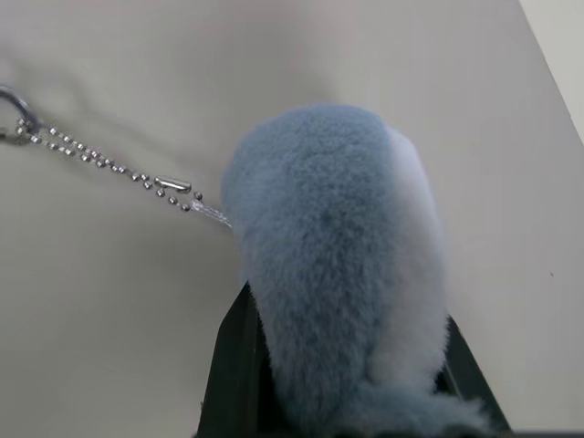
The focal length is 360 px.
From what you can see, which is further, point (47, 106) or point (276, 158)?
point (47, 106)

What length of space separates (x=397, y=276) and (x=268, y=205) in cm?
2.5

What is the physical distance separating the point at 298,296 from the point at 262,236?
12 mm

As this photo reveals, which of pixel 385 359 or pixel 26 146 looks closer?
pixel 385 359

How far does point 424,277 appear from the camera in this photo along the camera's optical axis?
0.061m

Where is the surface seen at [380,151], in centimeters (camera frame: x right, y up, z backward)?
(1.7, 1.2, -6.7)

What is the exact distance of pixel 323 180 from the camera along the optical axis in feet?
0.206

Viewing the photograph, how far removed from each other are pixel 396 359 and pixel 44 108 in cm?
11.6

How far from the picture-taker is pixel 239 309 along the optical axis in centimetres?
6.7

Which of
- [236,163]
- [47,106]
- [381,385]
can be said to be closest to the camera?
[381,385]

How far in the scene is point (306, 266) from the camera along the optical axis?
5.9 cm

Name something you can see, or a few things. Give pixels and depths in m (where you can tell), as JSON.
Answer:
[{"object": "fluffy blue-grey charm", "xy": [338, 256], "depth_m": 0.059}, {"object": "thin bead chain", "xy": [110, 164]}]

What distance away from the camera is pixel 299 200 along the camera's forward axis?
0.205 ft

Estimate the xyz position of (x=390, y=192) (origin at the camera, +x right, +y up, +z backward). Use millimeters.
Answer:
(18, 5, -63)

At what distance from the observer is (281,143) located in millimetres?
71

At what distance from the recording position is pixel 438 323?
2.39 inches

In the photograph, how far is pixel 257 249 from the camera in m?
0.064
